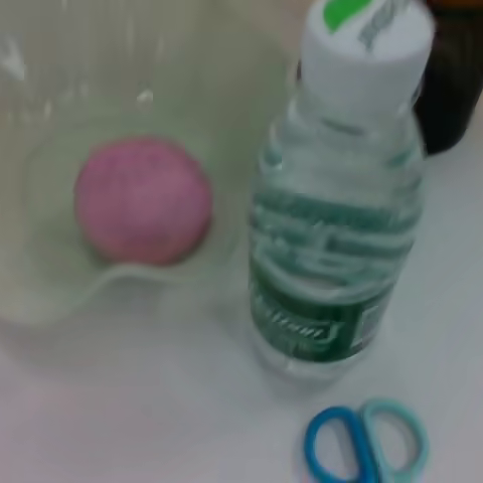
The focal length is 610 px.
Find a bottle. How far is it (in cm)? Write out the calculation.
Location: (337, 201)
Opposite edges: (254, 181), (420, 193)
Size in pixels = √((420 − 254)² + (193 − 181)²) = 166 px
Real size ≈ 5.4 cm
Distance = focal length × real size / size in pixels = 610 × 5.4 / 166 = 19.8 cm
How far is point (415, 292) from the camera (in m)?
0.315
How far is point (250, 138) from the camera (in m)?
0.345
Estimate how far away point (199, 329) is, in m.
0.299
